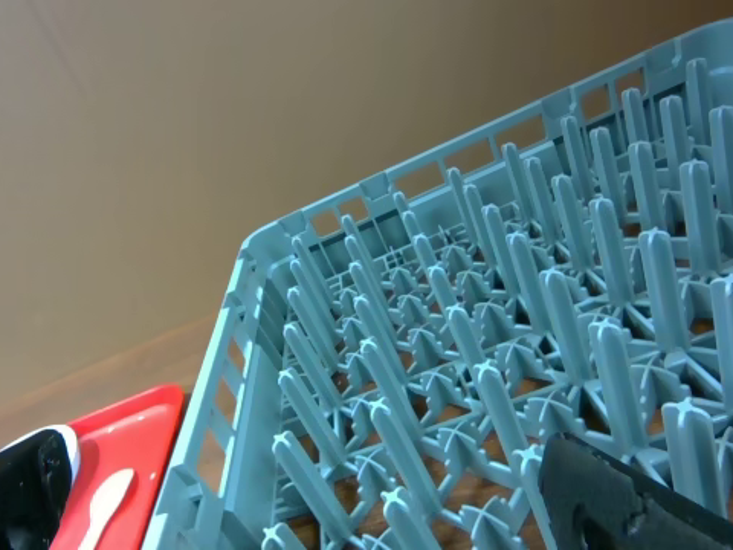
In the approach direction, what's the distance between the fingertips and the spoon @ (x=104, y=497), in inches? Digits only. 9.1
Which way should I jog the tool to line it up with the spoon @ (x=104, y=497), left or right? left
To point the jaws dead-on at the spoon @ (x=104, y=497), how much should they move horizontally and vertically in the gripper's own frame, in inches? 6.8 left, 10.9 down
